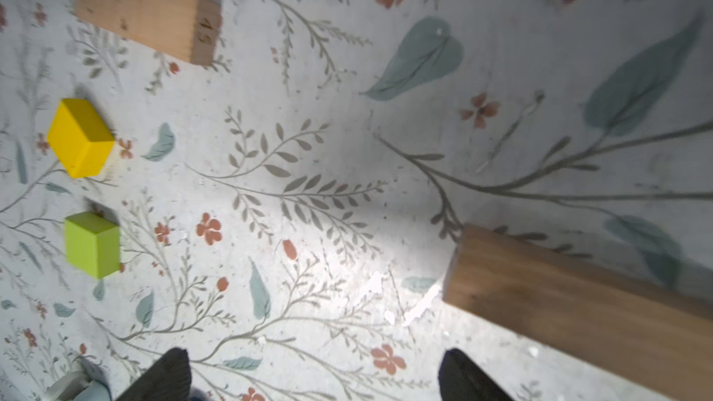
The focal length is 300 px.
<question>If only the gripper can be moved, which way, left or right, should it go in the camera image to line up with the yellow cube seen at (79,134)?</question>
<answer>left</answer>
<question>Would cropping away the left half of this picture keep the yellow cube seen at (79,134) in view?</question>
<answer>no</answer>
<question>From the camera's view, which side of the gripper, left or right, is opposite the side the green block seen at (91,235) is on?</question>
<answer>right</answer>
